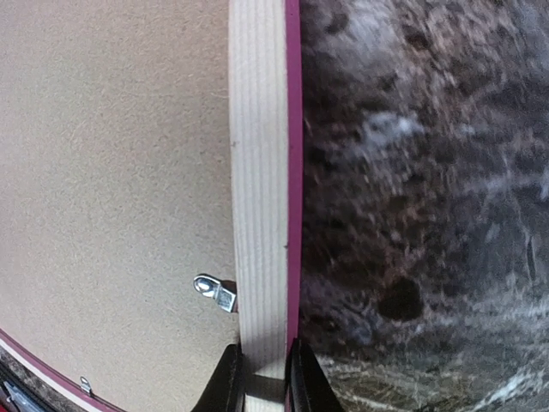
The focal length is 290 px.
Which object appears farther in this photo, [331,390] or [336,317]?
[336,317]

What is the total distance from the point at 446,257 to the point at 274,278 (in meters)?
0.054

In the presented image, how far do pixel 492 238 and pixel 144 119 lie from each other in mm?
117

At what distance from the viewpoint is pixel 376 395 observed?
9.8 centimetres

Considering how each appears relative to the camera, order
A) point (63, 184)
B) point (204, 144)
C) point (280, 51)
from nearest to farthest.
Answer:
1. point (280, 51)
2. point (204, 144)
3. point (63, 184)

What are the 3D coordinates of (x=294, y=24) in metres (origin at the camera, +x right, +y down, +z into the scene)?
(0.007, -0.048, 0.068)

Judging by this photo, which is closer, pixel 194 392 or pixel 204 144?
pixel 204 144

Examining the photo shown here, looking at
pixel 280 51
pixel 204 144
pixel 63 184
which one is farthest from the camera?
pixel 63 184

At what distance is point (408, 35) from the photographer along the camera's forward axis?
0.066m

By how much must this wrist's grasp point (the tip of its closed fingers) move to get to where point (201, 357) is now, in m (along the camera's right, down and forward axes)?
(-0.027, 0.008, 0.011)

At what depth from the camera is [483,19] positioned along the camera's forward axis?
0.058 metres

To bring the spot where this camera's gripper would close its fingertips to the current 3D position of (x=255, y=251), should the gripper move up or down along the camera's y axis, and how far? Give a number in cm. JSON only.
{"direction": "up", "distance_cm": 4.0}

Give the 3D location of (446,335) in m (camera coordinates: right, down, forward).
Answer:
(0.064, 0.045, 0.084)

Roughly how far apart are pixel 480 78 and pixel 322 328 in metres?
0.095

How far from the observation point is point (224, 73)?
0.077 meters

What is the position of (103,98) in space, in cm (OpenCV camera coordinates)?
(-5.9, -3.9, 9.0)

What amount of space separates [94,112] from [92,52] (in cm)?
2.4

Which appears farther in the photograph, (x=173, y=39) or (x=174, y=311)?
(x=174, y=311)

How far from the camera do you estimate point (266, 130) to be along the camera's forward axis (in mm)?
66

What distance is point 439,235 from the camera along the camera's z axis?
0.255 feet

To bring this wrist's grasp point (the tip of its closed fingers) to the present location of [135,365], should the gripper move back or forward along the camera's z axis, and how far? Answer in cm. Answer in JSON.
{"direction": "forward", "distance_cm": 2.5}

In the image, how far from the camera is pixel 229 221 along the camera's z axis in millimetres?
87

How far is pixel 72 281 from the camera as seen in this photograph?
117mm

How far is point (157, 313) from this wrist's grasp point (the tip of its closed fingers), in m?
0.046

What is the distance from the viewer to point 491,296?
76 millimetres

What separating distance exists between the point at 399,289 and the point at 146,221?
0.285ft
